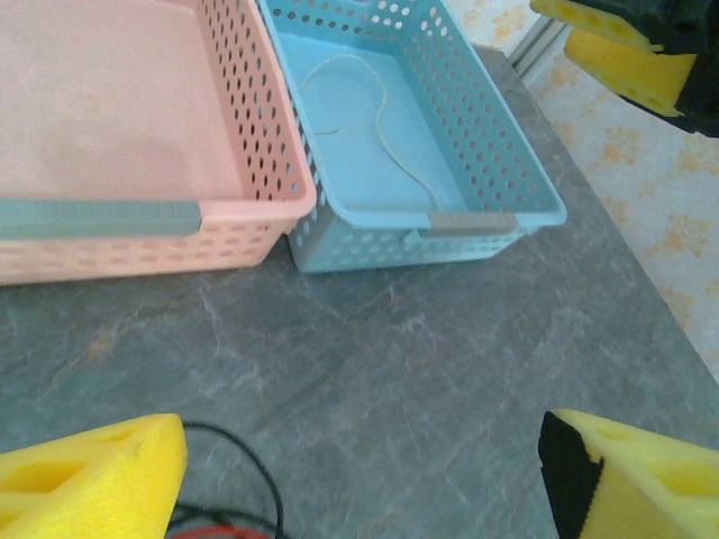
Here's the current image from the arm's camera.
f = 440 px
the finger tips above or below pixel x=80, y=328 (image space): below
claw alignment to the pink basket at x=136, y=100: 16.4 cm to the left / 4.4 cm up
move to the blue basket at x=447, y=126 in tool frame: 8.6 cm to the right / 1.0 cm up / 39.1 cm forward
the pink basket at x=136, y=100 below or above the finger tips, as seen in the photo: above
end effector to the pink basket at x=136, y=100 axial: 27.0 cm
